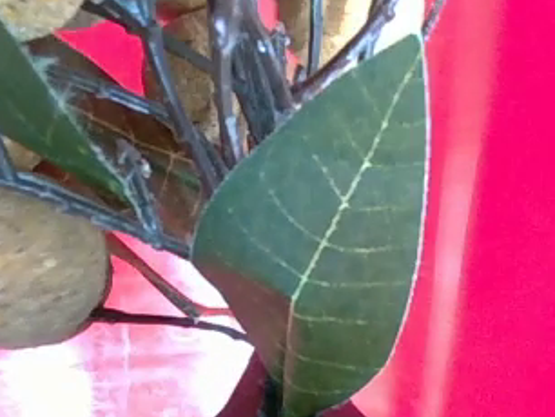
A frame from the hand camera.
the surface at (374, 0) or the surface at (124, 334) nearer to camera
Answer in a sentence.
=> The surface at (374, 0) is in front.
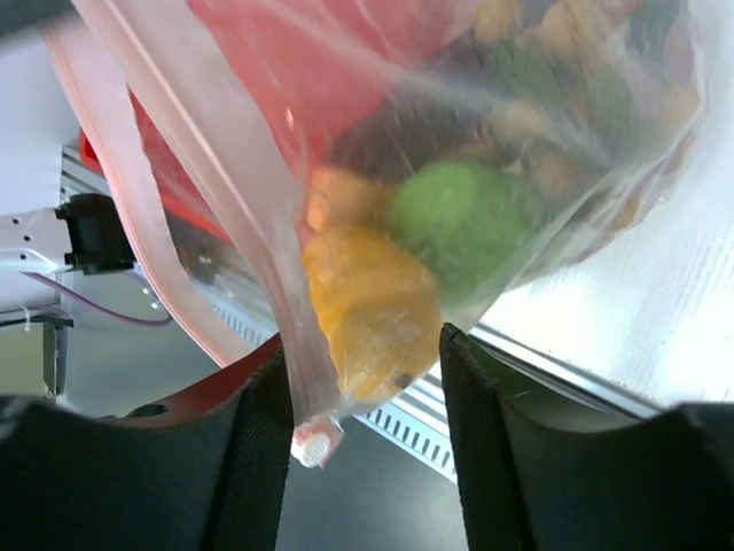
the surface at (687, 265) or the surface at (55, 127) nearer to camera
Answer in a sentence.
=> The surface at (687, 265) is in front.
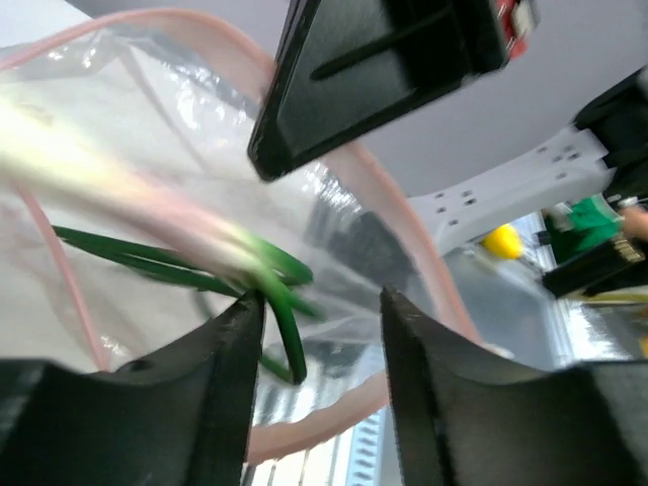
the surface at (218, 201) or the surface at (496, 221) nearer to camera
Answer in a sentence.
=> The surface at (496, 221) is in front.
